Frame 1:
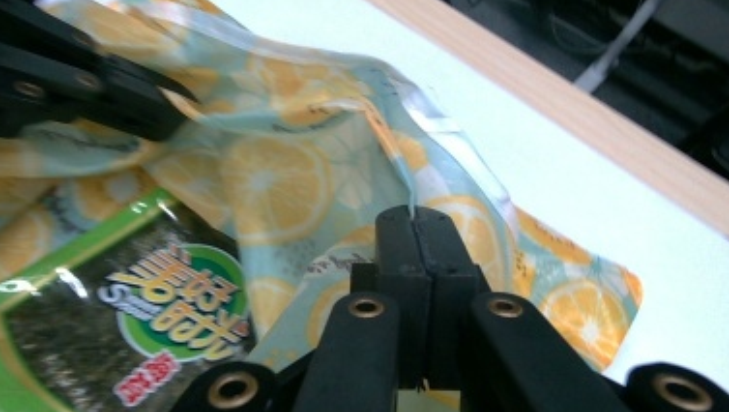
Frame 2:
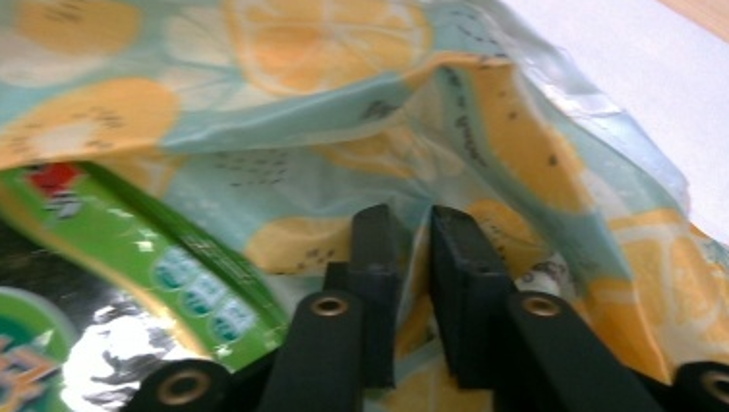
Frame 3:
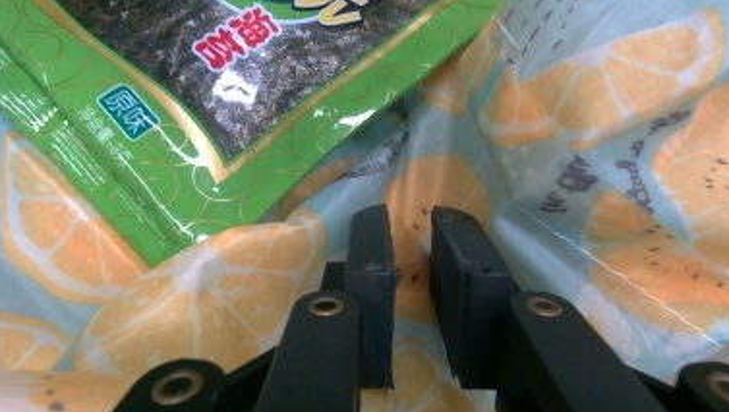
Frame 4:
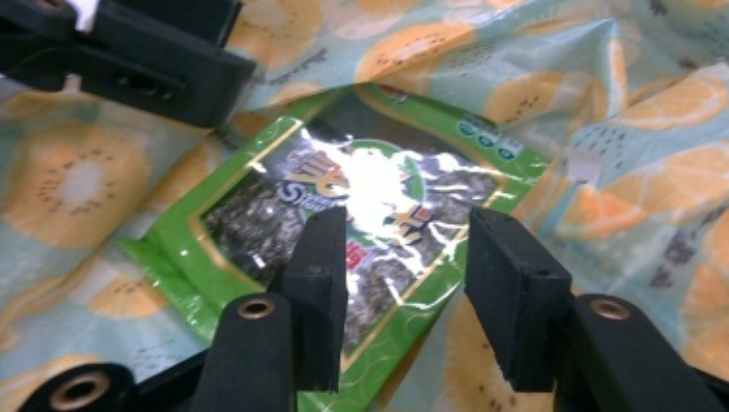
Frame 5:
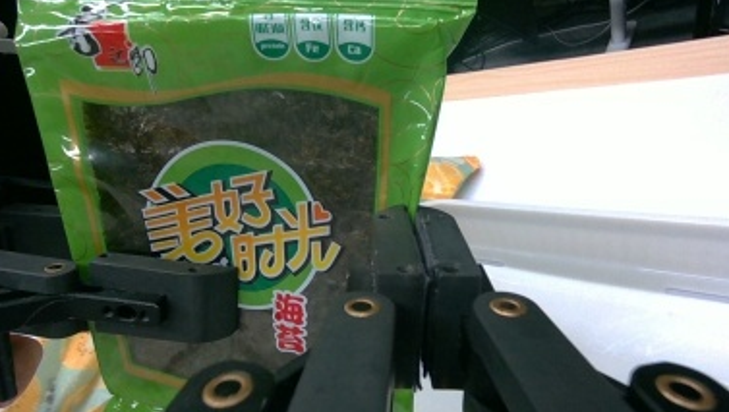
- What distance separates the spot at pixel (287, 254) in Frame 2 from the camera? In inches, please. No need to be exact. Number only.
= 4
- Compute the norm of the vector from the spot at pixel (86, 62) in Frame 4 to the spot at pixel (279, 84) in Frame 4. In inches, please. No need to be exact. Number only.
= 3
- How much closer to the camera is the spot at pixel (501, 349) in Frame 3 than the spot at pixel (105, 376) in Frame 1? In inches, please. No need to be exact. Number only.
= 3
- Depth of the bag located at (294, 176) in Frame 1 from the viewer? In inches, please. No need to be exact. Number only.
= 7
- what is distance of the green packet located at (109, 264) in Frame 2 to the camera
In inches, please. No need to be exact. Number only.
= 4
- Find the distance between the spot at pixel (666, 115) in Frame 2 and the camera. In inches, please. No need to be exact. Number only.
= 7
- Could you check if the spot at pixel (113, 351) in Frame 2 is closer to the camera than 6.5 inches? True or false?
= True
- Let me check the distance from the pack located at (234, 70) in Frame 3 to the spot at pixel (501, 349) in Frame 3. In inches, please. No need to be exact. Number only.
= 3
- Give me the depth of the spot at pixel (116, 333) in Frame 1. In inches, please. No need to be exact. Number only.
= 6
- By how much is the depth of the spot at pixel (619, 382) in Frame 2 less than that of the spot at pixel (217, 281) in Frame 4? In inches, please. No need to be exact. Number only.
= 4
